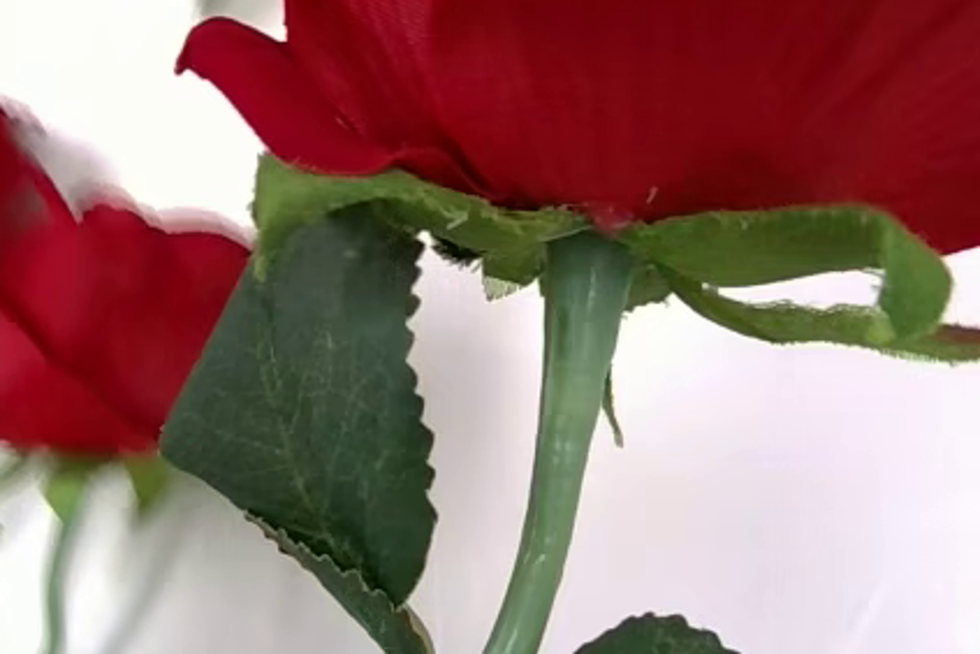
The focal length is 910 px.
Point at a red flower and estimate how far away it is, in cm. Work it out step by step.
Pixel: (100, 328)
Opposite edges: (65, 451), (115, 208)
Size in pixels = sqrt((115 - 65)^2 + (451 - 208)^2) = 248 px
Real size ≈ 5.7 cm
Depth = focal length * real size / size in pixels = 910 * 5.7 / 248 = 20.9 cm
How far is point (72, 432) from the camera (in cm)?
20.6
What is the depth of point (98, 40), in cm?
30.3
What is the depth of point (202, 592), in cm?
24.6
